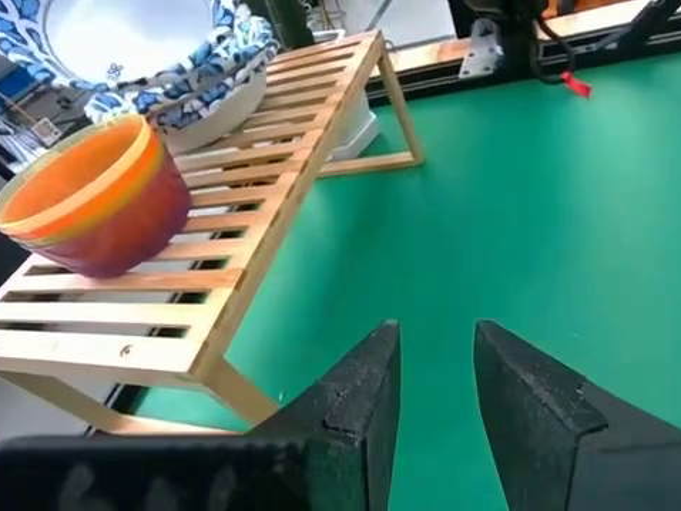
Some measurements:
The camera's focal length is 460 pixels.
[request] The bowl at <93, 207>: how wide (mm)?
[reply] 104
[request] Range to the bowl at <93, 207> (mm)?
[reply] 282
